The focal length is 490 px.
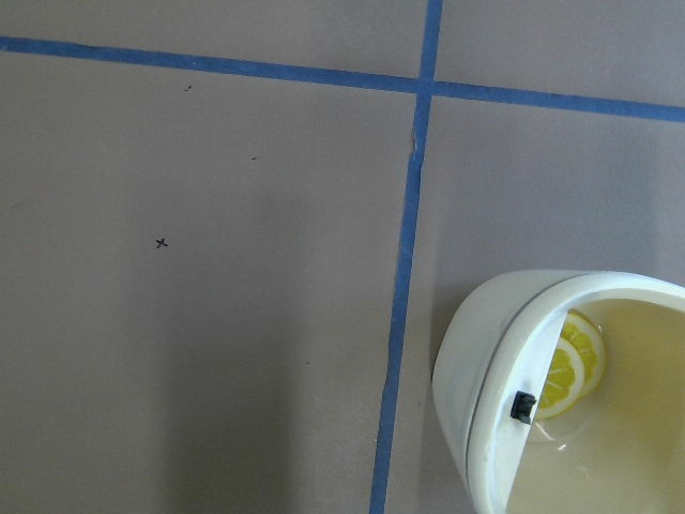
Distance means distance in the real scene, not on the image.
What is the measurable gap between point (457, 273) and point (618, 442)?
0.491ft

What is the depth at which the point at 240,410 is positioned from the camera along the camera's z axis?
34.5cm

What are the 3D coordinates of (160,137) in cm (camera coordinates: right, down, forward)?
(-12.6, -8.0, 33.8)

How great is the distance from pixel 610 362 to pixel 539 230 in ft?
0.334

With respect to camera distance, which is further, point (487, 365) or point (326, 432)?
point (326, 432)

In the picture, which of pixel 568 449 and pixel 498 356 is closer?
pixel 498 356

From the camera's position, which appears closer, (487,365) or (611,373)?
(487,365)

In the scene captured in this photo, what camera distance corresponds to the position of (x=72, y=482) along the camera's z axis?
13.56 inches

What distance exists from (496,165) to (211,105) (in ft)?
0.655

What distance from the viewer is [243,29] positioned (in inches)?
13.26

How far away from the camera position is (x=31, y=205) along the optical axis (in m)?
0.339

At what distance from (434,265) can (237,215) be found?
140mm

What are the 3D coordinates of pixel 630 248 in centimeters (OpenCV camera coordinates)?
(20.0, -0.4, 34.5)

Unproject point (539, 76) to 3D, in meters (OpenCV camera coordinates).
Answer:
(0.135, -0.123, 0.341)

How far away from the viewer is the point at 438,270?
1.127 ft

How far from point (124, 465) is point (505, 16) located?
407mm

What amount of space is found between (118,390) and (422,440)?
21.4 cm

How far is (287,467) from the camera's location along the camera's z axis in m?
0.346

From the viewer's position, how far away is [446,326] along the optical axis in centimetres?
34.5

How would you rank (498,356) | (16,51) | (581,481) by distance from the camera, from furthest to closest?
(16,51) > (581,481) > (498,356)

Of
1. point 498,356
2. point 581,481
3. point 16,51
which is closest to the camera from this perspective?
point 498,356

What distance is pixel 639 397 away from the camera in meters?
0.317

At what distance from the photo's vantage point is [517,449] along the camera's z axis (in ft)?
0.701
